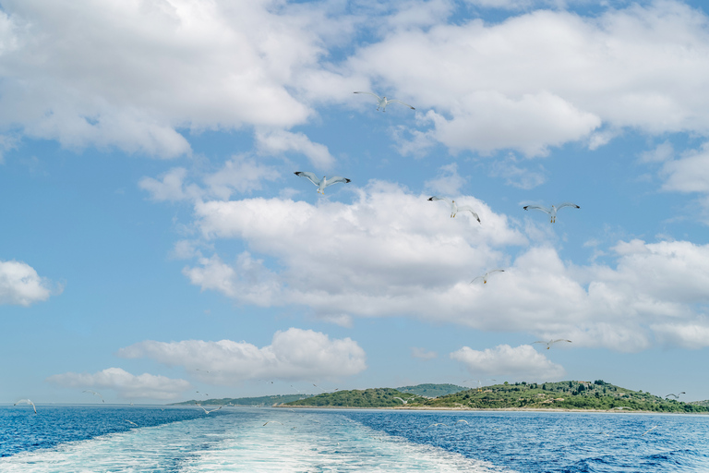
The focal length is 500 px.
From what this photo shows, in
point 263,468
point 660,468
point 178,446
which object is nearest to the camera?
point 263,468

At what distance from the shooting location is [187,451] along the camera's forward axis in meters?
59.7

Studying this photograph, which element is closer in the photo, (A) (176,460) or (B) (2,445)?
(A) (176,460)

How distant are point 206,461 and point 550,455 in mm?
41187

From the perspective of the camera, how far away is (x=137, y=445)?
222 feet

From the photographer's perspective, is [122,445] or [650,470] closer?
[650,470]

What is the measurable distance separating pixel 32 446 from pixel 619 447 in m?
83.7

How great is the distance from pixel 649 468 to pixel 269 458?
40.5 m

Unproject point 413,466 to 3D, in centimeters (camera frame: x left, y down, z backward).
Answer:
(-570, 2238, -4869)

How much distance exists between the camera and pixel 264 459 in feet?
171

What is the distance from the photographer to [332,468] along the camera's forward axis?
4591 centimetres

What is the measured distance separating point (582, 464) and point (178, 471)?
41800 mm

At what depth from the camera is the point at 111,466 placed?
4766cm

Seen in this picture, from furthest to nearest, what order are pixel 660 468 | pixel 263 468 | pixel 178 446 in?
pixel 178 446 → pixel 660 468 → pixel 263 468

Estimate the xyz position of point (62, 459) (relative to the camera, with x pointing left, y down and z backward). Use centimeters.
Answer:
(3067, 2340, -5259)

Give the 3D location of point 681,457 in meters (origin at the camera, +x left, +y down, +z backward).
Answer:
(-43.23, 29.20, -66.19)

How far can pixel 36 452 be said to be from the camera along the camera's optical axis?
196ft

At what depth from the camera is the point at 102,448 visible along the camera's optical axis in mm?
64000

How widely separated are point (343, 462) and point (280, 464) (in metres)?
6.42

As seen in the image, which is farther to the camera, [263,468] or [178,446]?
[178,446]

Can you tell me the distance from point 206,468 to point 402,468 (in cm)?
1816

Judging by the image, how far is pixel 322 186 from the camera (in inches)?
1943

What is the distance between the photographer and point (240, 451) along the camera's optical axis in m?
59.5
